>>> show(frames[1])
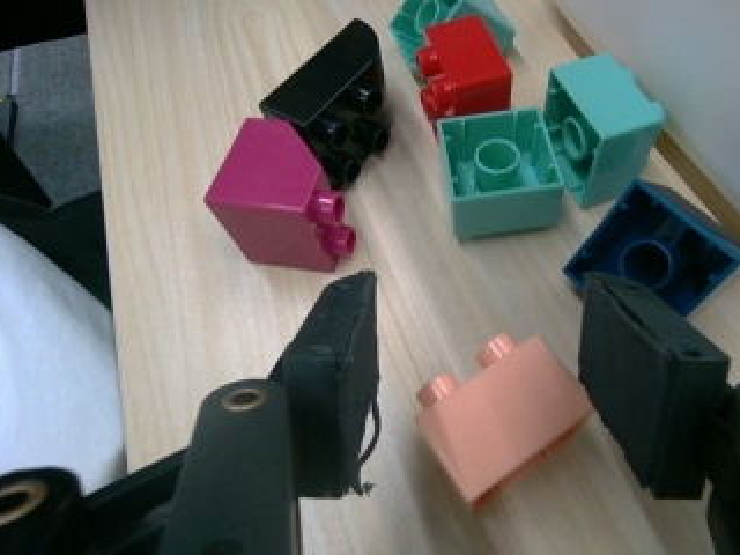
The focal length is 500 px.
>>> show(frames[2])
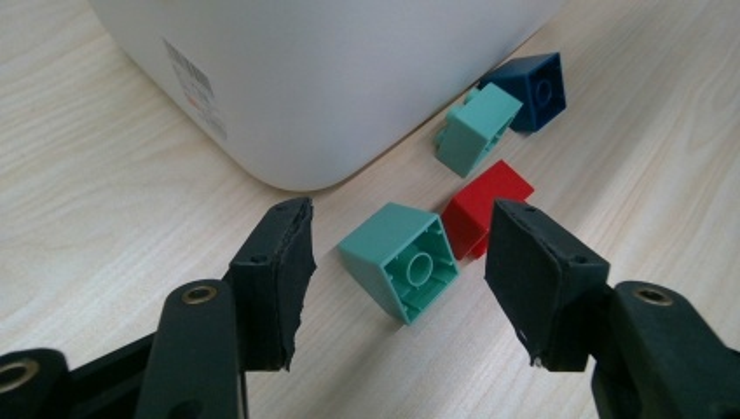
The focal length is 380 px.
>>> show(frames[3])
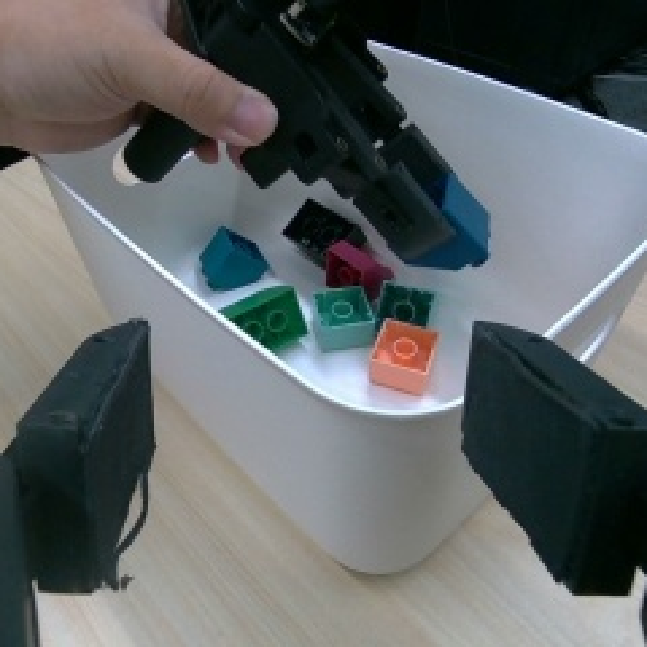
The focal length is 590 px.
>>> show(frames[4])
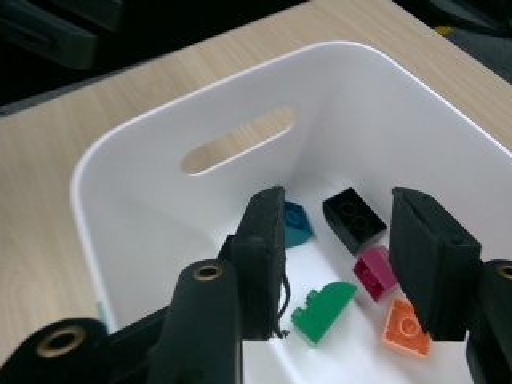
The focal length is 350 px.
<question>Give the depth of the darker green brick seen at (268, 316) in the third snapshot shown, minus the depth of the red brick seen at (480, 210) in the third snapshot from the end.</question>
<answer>19.7 cm.</answer>
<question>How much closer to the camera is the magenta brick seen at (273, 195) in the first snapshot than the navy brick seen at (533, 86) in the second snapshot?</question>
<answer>6.6 cm.</answer>
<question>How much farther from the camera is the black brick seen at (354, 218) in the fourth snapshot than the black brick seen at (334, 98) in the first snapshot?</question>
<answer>13.4 cm.</answer>
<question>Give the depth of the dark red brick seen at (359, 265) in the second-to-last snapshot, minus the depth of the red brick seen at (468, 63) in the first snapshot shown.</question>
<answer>20.6 cm.</answer>
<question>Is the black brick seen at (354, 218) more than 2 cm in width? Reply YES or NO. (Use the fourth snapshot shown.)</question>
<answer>YES.</answer>
